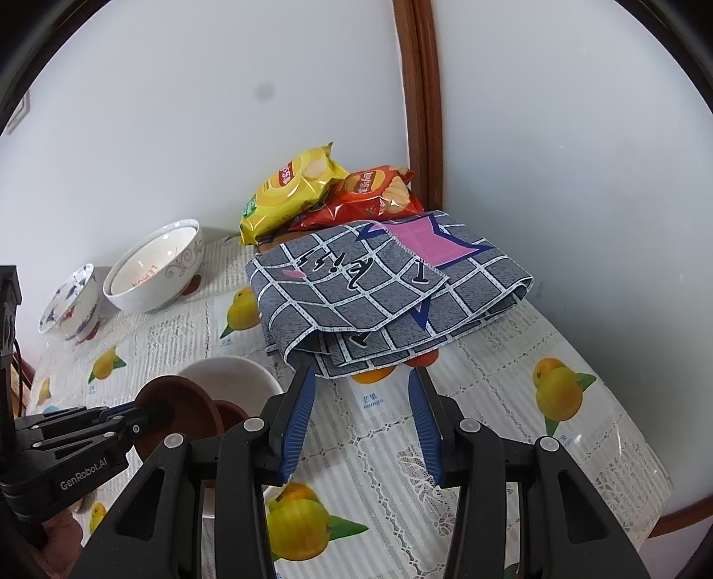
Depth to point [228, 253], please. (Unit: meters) ~0.410 meters
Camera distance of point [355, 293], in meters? ~0.266 meters
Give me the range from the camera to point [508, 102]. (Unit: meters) ~0.278 meters
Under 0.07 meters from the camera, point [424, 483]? No
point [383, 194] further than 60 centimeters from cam No
